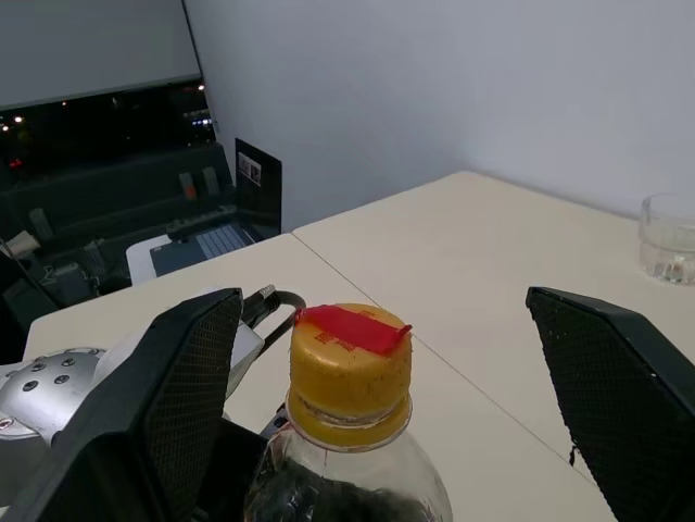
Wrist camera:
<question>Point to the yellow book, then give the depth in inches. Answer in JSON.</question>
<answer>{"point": null, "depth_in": null}</answer>
<question>Locate a yellow cap with one point. Answer in JSON.</question>
<answer>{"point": [350, 361]}</answer>
